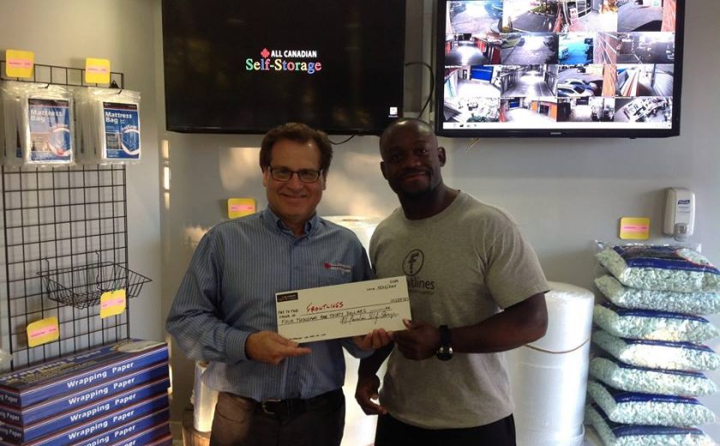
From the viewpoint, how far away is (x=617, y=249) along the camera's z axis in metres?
2.52

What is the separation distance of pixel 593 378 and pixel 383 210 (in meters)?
1.22

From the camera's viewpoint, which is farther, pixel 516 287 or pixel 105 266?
pixel 105 266

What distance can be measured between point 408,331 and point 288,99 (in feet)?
4.82

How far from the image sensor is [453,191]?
159 centimetres

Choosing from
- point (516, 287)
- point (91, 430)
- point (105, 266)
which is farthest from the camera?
point (105, 266)

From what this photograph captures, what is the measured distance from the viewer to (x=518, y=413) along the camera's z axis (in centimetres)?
240

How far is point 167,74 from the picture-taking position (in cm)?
254

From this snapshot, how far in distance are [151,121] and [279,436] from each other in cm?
182

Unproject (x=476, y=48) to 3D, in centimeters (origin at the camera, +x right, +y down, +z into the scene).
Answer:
(49, -73, 244)

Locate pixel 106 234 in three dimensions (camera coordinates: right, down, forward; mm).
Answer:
(-1072, 49, 2449)

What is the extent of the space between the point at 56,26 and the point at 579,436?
2681 mm

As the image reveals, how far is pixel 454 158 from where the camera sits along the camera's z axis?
2674 millimetres

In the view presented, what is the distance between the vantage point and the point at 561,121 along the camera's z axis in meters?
2.46

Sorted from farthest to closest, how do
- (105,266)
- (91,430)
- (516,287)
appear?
(105,266) → (91,430) → (516,287)

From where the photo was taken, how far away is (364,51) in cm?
253

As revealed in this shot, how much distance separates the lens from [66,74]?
88.4 inches

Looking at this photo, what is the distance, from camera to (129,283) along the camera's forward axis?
2.64 meters

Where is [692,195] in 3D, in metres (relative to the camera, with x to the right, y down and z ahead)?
(1.48, -0.12, 2.58)

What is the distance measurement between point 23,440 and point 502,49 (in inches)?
89.6

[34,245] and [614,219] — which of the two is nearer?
[34,245]

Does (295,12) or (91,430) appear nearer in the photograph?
(91,430)

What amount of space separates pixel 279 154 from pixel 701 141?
2.08m
